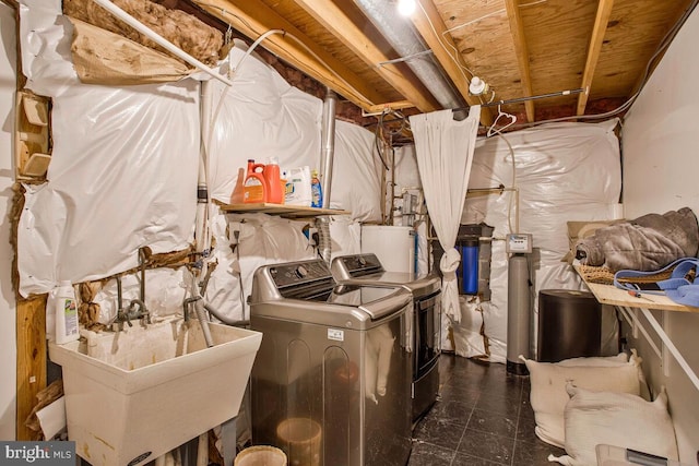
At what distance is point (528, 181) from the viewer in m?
3.46

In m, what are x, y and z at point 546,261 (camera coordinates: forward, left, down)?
(3.38, -1.89, 0.27)

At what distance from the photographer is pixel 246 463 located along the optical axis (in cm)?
162

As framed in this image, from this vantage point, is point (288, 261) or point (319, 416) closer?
point (319, 416)

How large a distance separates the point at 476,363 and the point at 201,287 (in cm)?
281

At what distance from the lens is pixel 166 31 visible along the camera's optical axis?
1580 mm

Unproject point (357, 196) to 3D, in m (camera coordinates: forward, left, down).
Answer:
(3.15, -0.07, -0.32)

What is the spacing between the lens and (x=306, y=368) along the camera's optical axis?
67.0 inches

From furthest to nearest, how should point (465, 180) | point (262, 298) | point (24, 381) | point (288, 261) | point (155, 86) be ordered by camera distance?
point (465, 180) → point (288, 261) → point (262, 298) → point (155, 86) → point (24, 381)

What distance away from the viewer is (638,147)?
2557 mm

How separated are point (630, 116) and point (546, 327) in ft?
6.14

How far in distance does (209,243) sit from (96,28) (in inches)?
38.9

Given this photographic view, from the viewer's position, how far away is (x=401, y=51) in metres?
2.05

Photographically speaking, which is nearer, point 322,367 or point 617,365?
point 322,367

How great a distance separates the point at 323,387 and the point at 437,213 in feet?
6.49

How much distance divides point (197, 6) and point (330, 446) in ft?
7.43

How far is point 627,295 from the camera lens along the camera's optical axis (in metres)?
1.30

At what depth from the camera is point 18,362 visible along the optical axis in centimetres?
121

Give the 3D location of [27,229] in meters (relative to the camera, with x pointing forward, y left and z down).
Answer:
(1.21, 1.10, -0.01)

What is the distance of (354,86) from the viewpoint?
2768 mm

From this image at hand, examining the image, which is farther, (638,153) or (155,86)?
(638,153)

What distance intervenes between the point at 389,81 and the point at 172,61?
138cm

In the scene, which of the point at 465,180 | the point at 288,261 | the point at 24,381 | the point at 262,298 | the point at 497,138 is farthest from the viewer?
the point at 497,138
